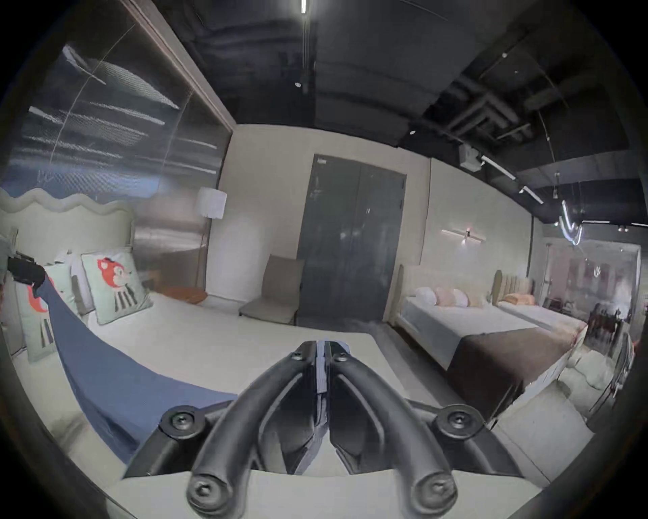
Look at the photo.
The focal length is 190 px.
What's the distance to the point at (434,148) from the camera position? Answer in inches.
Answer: 104.1 inches
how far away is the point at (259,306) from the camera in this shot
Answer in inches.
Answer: 61.7 inches
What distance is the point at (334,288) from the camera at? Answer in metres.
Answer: 2.762 metres
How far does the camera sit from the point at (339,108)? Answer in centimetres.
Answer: 197.0 centimetres
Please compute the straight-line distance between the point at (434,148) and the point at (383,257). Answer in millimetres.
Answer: 2194 millimetres
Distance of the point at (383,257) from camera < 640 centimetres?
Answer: yes
